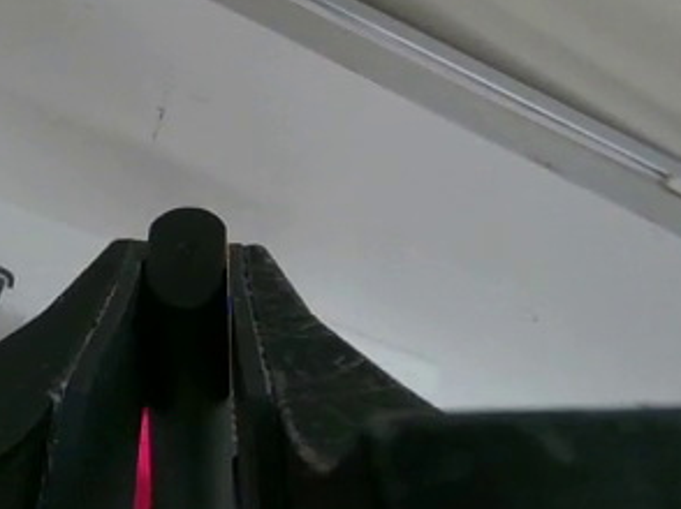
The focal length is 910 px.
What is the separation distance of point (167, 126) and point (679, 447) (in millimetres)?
344

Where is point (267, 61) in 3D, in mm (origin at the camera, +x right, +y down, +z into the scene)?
(-32, -85, 390)

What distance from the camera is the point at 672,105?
0.439 metres

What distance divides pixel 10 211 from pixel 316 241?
182 mm

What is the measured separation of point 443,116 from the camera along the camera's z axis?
1.361 ft

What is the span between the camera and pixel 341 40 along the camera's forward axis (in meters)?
0.413

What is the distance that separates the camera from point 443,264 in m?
0.389

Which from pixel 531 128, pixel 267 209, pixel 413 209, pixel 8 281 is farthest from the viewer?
pixel 531 128

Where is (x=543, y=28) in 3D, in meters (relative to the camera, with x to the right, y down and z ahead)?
(0.092, -0.104, 0.422)

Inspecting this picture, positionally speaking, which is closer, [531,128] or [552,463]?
[552,463]

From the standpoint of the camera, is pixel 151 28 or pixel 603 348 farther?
pixel 603 348

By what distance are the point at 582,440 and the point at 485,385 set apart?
0.348 metres

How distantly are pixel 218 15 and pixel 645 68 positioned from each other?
0.194 meters

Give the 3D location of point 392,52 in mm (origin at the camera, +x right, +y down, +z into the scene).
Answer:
(24, -96, 426)

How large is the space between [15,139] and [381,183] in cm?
15.3

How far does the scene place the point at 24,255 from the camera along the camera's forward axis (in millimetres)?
200

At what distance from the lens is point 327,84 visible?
15.67 inches

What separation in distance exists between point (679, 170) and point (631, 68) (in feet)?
0.206

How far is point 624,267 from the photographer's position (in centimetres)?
42.1

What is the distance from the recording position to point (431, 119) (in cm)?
41.1

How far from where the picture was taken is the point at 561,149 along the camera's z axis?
1.432 feet

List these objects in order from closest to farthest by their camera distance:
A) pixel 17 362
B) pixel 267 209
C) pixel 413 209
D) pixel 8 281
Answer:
pixel 17 362
pixel 8 281
pixel 267 209
pixel 413 209

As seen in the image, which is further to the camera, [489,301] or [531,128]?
[531,128]
